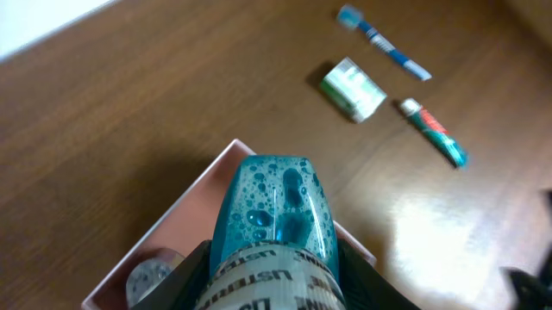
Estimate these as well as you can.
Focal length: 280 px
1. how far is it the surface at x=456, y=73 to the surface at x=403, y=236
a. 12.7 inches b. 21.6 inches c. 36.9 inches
a.
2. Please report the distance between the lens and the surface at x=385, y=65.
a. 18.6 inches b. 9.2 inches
a.
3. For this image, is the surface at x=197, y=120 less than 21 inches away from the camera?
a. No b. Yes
b.
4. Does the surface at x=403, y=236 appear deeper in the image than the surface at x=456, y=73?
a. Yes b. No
b.
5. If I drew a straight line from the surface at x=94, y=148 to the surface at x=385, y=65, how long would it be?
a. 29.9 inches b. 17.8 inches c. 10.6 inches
b.
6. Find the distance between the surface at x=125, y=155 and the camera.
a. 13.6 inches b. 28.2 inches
a.
